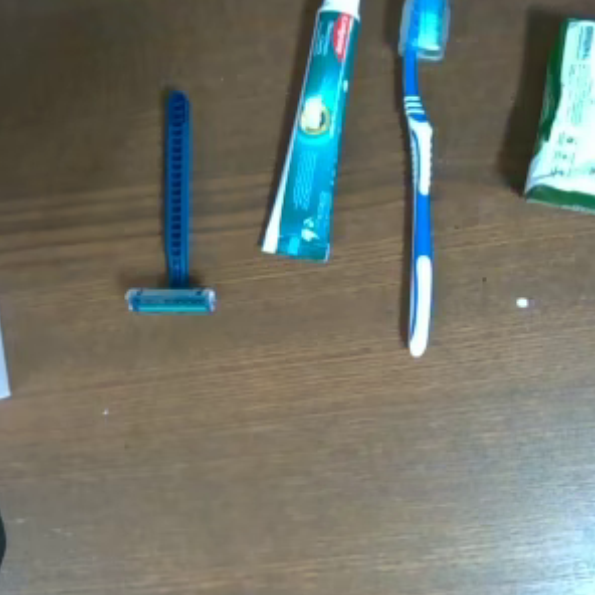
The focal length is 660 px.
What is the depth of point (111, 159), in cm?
35.0
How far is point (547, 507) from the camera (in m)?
0.32
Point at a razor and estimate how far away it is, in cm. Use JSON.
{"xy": [173, 206], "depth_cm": 33.9}
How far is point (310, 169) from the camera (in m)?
0.33
